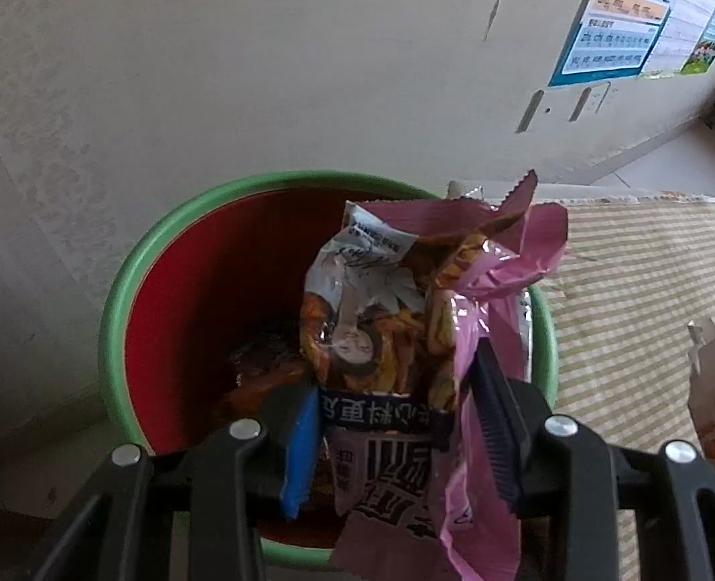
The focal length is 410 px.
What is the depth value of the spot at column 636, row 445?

20.7 centimetres

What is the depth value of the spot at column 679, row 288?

28.1 centimetres

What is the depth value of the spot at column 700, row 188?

116.6 centimetres

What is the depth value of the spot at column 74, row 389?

50.1 centimetres

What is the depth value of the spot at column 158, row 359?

23.4 centimetres

